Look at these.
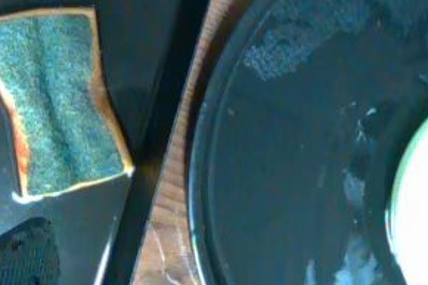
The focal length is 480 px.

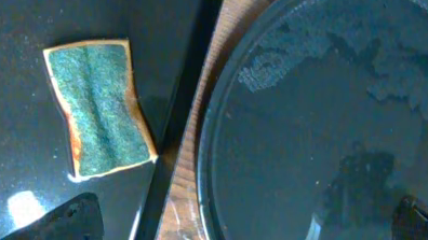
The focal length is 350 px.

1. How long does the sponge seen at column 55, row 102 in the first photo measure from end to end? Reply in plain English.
Maybe 94 mm.
